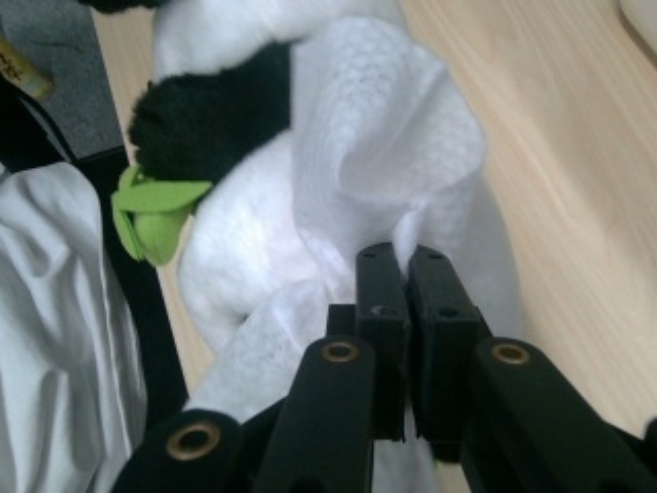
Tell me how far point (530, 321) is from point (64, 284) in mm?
297

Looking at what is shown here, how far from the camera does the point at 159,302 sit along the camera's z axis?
34.4cm

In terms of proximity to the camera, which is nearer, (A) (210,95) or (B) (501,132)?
(A) (210,95)

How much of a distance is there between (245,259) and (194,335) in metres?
0.145

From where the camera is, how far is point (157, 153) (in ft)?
0.489

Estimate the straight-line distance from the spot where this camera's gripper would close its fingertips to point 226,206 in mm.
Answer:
49

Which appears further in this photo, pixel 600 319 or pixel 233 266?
pixel 600 319

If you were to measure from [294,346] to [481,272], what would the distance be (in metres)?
0.060

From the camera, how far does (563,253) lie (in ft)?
0.771

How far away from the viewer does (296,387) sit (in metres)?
0.061

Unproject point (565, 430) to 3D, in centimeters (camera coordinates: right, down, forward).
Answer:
(2.8, 2.1, 5.0)

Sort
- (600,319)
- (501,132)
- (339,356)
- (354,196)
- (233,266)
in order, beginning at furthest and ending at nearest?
(501,132)
(600,319)
(233,266)
(354,196)
(339,356)

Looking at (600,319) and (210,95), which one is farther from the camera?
(600,319)

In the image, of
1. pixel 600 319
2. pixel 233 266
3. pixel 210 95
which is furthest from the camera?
pixel 600 319

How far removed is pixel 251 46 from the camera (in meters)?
0.145

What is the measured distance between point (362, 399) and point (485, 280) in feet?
0.261

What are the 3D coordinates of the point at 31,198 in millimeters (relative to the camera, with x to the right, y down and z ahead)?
(-229, -37, 356)

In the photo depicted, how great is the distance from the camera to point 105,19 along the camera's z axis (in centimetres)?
31.7

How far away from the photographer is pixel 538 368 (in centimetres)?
6.2

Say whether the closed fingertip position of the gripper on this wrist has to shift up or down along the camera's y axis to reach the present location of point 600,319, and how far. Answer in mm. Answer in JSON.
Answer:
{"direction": "down", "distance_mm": 31}

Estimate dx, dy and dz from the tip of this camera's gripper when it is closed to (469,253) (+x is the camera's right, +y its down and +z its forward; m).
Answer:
(0.024, -0.005, 0.009)

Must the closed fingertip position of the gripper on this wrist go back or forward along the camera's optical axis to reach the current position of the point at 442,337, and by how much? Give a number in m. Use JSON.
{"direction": "back", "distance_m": 0.041}

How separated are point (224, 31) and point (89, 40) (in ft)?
4.148

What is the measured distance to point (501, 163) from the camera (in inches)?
10.03

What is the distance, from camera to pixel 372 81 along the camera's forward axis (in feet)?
0.314

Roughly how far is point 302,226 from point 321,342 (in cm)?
4.4

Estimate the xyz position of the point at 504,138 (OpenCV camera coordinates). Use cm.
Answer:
(10.4, -6.4, 25.9)
